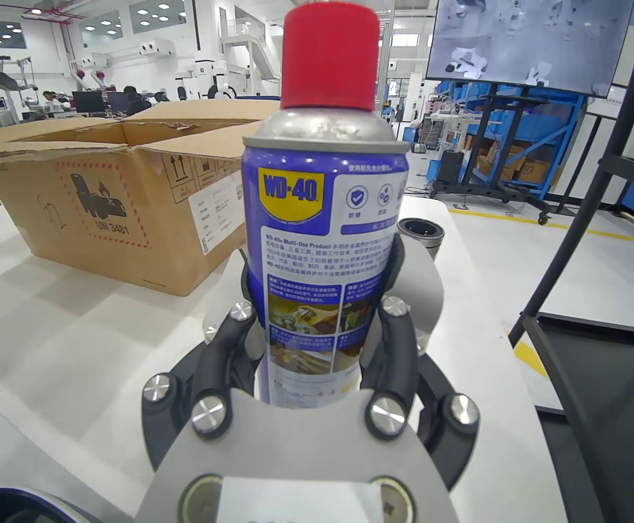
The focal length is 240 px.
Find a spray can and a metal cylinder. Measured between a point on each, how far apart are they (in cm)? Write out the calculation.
Spray can: pixel (324, 168), depth ≈ 6.7 cm
Metal cylinder: pixel (414, 226), depth ≈ 28.4 cm
Difference across the image ≈ 12.5 cm
Depth difference = 28.4 - 6.7 = 21.7 cm
Total distance = √(difference across the image² + depth difference²) = √(12.5² + 21.7²) = 25.0 cm
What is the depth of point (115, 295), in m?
0.268
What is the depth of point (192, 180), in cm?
24.5
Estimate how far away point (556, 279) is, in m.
0.452
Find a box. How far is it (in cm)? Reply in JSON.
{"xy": [146, 211], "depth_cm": 21.4}
